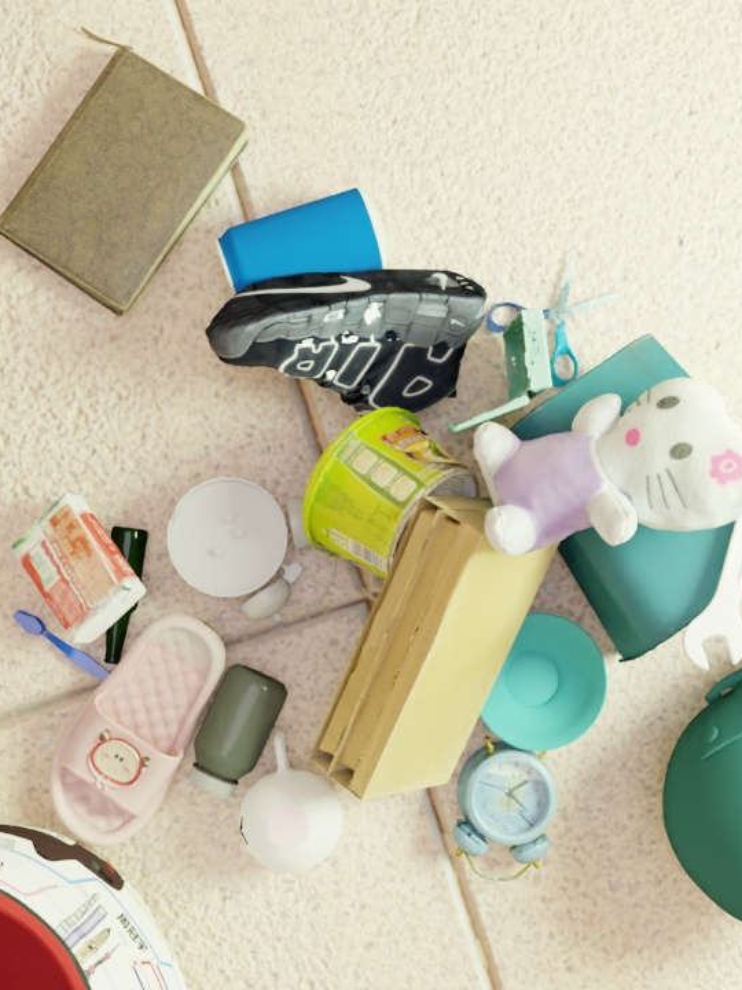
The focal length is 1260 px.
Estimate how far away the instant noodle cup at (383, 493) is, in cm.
108.6
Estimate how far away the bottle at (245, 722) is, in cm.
111.8
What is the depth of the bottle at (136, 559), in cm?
113.6
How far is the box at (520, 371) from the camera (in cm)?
108.3
